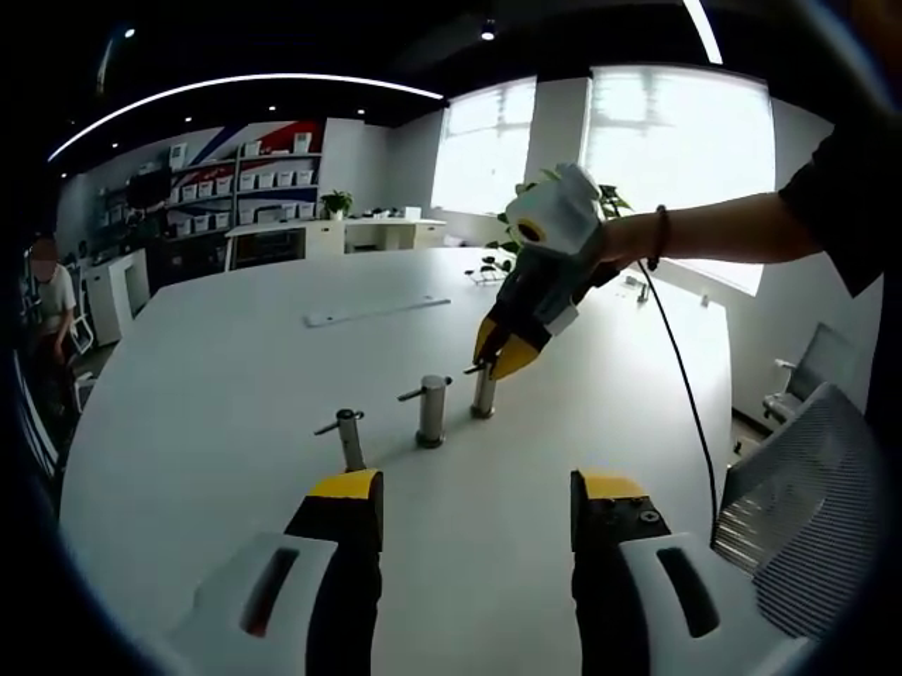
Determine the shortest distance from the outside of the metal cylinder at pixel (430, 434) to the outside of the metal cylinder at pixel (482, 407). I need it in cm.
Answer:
4.5
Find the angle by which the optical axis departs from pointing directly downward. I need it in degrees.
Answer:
65
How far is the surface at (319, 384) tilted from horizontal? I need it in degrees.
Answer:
0
